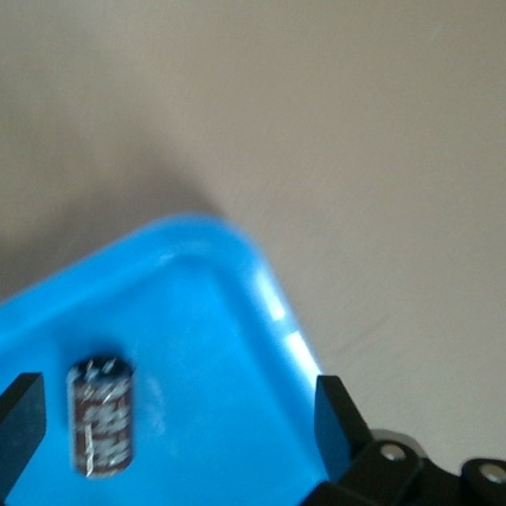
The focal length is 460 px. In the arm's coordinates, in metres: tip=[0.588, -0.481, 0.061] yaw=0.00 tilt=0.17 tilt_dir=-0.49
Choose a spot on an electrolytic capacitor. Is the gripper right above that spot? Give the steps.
Electrolytic capacitor: pixel (102, 429)
Going straight down, the gripper lands at: (169, 336)
Error right in the picture ≈ -0.031 m
Error up in the picture ≈ -0.028 m
Picture right, in the arm's axes = (cos(yaw), sin(yaw)) = (cos(0.00), sin(0.00)) = (1.000, 0.000)
Picture up, in the arm's axes = (-sin(yaw), cos(yaw)) = (0.000, 1.000)
Move = error right * picture right + error up * picture up = -0.031 * (1.000, 0.000) + (-0.028) * (0.000, 1.000) = (-0.031, -0.028) m
New position = tip + move = (0.588, -0.481) + (-0.031, -0.028) = (0.557, -0.509) m
Distance to move = sqrt((-0.031)^2 + (-0.028)^2) = 0.042 m
Lined up (within 0.02 m)? 0.042 >= 0.02, so no
